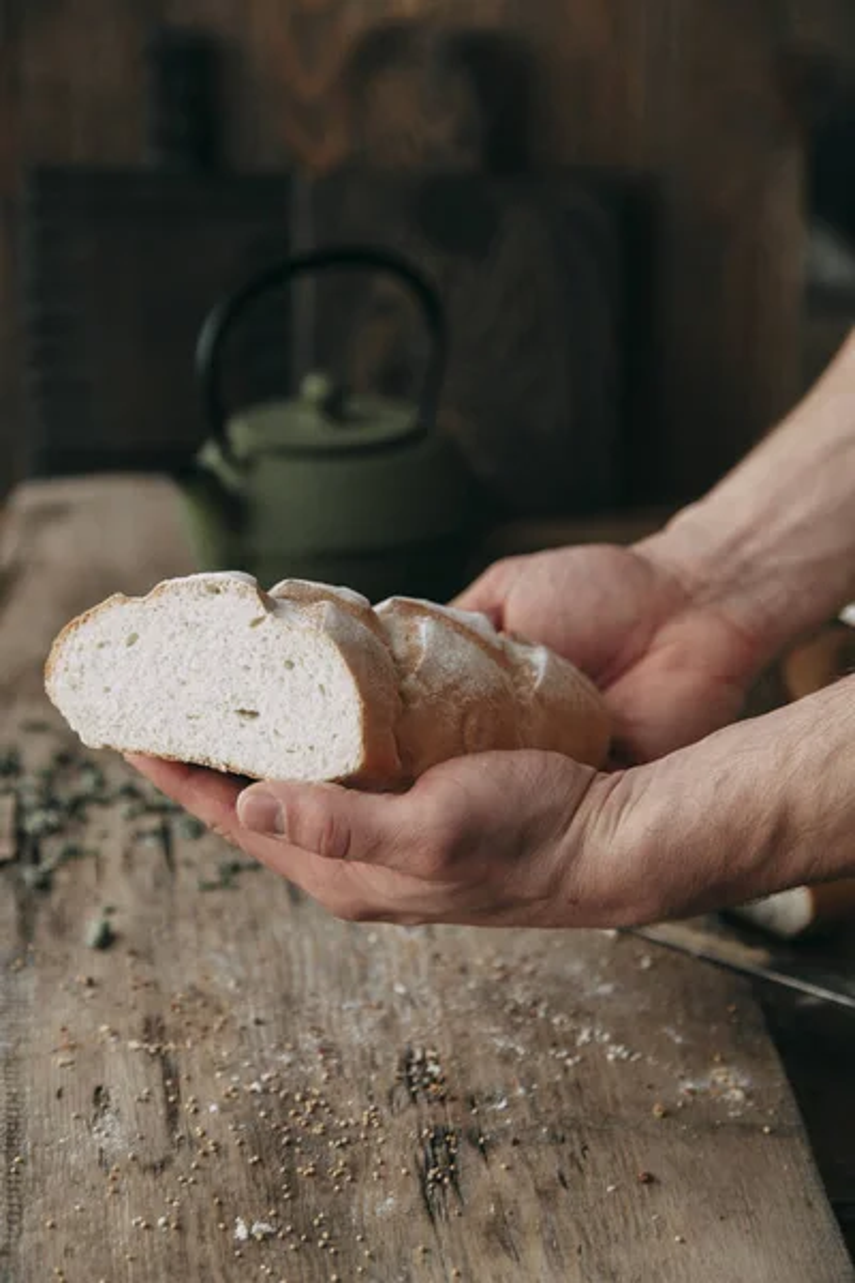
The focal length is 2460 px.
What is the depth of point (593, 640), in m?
0.975
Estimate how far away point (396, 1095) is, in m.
0.826
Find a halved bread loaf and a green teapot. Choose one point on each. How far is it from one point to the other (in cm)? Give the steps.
Halved bread loaf: pixel (311, 685), depth ~ 81.6 cm
Green teapot: pixel (332, 465), depth ~ 116.7 cm
Offset in the image plane ~ 9.8 cm
Depth offset = 116.7 - 81.6 = 35.1 cm
Distance = sqrt(offset in the image plane**2 + depth offset**2) = sqrt(9.8**2 + 35.1**2) = 36.4 cm
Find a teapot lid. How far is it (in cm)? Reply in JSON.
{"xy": [321, 422], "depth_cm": 119.4}
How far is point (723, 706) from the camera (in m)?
0.964
